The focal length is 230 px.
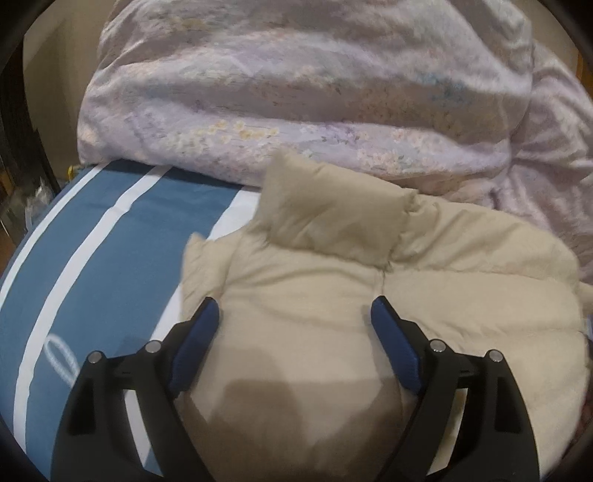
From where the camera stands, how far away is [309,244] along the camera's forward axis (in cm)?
13.8

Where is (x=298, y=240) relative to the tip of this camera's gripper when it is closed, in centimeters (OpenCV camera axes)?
(0.2, -3.6, 0.8)

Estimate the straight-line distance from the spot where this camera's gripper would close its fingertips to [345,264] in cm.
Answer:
3.8

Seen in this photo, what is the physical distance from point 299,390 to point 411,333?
5.6 cm

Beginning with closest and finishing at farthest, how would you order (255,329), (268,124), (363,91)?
1. (255,329)
2. (363,91)
3. (268,124)

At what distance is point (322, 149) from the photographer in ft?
0.614

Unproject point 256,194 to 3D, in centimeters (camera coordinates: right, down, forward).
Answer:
(-3.8, -4.6, 21.7)

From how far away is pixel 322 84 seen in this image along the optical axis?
161 millimetres

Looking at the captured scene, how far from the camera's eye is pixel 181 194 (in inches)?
8.26

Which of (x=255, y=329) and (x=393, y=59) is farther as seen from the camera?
(x=393, y=59)

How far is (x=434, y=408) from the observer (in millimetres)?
42

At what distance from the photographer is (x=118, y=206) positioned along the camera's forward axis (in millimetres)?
189

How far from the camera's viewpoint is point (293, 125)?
0.190m

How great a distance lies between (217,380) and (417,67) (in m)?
0.262

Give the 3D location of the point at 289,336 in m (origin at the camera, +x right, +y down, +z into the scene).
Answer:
(-0.003, 0.048, 0.109)

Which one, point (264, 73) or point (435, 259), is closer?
point (435, 259)

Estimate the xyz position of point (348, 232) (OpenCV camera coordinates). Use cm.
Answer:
(3.0, -0.5, 12.8)

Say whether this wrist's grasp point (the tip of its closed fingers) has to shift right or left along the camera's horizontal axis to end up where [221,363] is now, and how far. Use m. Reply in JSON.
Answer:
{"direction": "left", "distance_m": 0.036}

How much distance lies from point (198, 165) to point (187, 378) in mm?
195

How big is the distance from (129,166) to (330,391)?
13.21 inches

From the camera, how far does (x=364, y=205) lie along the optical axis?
0.118 m

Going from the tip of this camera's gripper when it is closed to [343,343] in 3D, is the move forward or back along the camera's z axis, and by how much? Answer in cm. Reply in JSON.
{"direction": "back", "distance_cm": 2.4}

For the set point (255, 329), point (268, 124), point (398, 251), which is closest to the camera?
point (255, 329)

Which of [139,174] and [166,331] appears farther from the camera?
[139,174]

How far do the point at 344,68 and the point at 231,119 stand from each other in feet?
0.381

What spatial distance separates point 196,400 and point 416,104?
10.37 inches

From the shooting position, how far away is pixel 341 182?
116 mm
